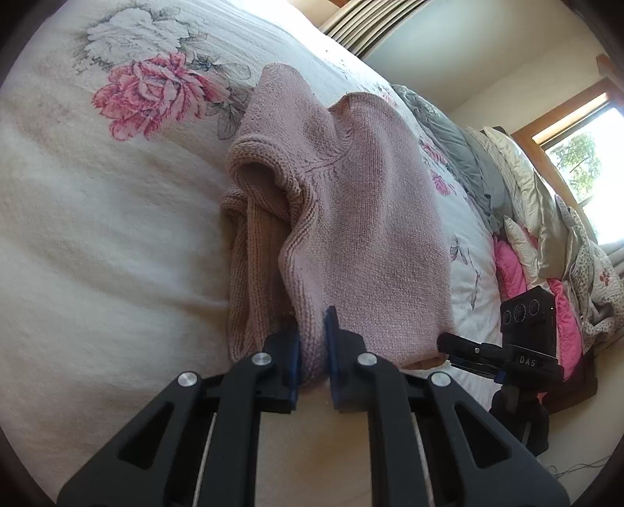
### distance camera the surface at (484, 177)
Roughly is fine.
815 mm

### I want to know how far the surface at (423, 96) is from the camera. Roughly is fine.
1523 mm

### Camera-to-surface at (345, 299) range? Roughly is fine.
138 mm

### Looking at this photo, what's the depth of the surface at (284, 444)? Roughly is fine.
114 mm

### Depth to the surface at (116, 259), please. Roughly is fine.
89 mm

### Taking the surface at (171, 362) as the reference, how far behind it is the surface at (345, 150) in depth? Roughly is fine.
91 mm

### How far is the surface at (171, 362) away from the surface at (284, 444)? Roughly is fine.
86 mm

